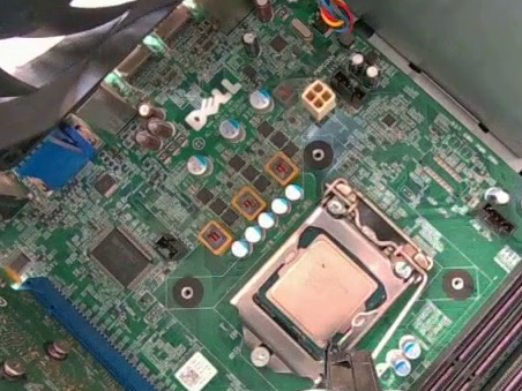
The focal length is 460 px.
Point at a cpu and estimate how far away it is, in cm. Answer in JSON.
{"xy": [320, 295], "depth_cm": 17.3}
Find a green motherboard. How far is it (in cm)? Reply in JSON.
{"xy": [415, 156], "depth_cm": 18.6}
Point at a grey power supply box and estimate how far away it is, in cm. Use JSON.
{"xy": [507, 13], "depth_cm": 12.9}
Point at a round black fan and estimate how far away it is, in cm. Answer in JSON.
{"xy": [22, 13], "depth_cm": 9.9}
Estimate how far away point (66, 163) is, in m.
0.175
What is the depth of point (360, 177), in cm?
18.5
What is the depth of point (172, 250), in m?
0.173
